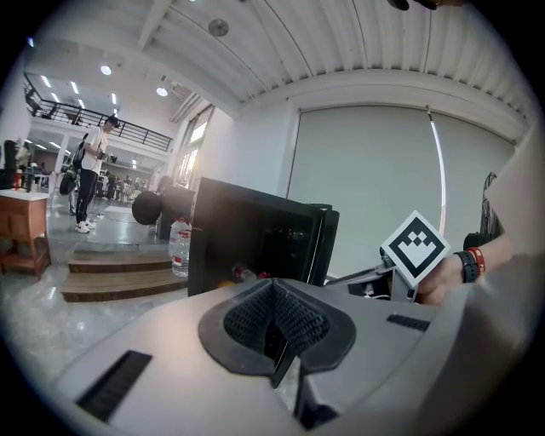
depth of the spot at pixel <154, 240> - 158 centimeters
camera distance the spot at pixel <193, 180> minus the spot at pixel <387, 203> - 179 centimeters
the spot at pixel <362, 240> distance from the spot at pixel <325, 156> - 109 centimeters
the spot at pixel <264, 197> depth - 33 centimeters
